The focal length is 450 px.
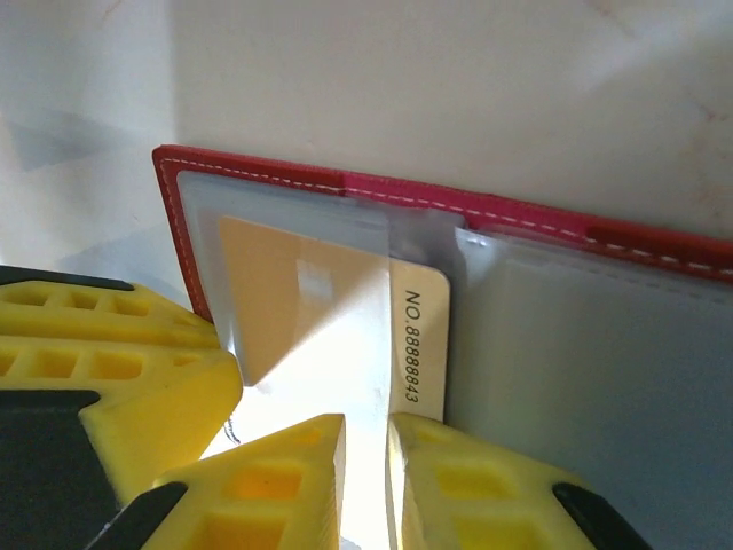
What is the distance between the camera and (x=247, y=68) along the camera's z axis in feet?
0.29

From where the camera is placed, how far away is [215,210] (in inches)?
3.99

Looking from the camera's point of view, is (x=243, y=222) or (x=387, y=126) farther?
(x=243, y=222)

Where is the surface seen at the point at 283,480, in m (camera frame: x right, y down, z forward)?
(-0.013, 0.033, 0.072)

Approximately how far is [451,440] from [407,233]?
0.04 metres

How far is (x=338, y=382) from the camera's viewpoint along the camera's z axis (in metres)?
0.10

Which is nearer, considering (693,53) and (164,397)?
(693,53)

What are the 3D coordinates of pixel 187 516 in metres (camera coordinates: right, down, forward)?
(-0.022, 0.030, 0.056)

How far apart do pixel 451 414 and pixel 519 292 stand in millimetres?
31

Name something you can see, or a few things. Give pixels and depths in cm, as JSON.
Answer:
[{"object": "tan credit card", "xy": [285, 287], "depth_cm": 9.8}]

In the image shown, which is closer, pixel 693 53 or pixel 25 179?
pixel 693 53

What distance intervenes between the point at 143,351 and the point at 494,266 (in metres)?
0.08

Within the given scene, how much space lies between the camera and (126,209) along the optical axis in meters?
0.14

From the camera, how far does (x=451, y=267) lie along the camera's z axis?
0.07 meters

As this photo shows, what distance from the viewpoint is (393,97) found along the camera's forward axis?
0.236 feet

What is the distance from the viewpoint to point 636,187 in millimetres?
57

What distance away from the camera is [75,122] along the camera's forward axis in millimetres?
141

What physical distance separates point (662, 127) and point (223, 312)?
100 mm
